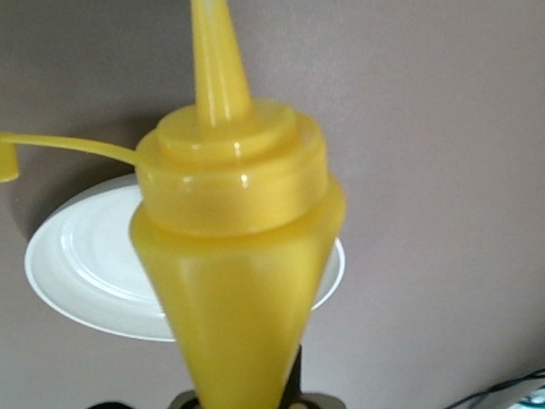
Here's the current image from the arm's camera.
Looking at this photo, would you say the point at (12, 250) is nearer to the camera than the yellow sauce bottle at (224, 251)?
no
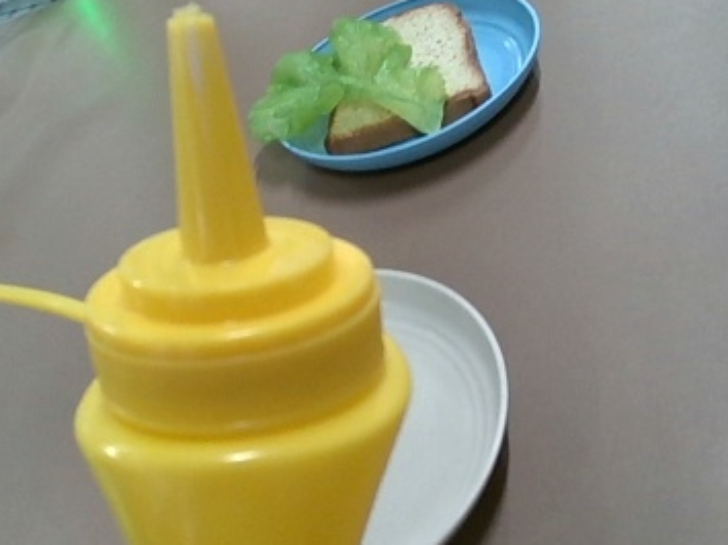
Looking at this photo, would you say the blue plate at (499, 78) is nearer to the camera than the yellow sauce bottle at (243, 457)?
no
